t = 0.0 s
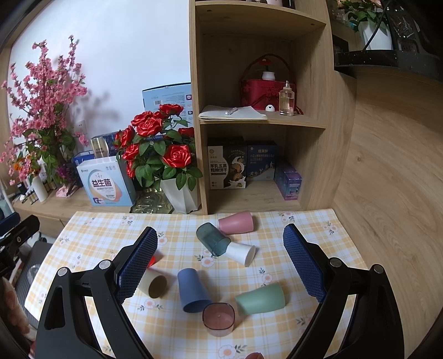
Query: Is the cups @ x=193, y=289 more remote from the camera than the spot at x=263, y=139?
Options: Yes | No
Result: No
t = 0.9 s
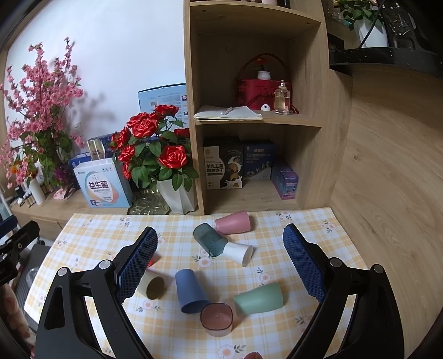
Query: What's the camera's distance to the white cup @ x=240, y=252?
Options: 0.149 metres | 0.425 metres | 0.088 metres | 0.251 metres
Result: 0.425 metres
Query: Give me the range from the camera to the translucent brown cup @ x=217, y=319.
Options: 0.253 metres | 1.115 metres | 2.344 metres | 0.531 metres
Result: 0.253 metres
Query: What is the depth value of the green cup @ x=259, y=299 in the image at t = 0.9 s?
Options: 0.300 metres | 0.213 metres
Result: 0.300 metres
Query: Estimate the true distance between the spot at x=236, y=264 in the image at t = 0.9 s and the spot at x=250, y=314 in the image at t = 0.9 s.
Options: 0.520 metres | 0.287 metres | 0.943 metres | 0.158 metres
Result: 0.158 metres
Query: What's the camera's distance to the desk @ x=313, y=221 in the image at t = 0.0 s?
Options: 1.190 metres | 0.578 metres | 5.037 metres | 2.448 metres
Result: 0.578 metres
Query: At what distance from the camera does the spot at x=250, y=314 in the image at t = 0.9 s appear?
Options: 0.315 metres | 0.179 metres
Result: 0.315 metres
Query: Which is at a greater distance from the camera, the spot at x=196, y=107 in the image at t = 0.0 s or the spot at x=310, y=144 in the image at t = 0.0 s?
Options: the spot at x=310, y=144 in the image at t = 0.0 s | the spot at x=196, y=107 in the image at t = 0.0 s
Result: the spot at x=310, y=144 in the image at t = 0.0 s
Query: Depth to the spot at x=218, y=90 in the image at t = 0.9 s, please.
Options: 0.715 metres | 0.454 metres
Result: 0.715 metres
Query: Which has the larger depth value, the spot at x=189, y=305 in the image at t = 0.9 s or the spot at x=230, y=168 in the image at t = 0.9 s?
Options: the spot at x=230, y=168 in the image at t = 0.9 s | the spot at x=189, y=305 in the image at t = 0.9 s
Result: the spot at x=230, y=168 in the image at t = 0.9 s
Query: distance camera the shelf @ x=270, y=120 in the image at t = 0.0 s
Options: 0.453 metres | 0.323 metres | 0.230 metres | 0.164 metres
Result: 0.453 metres
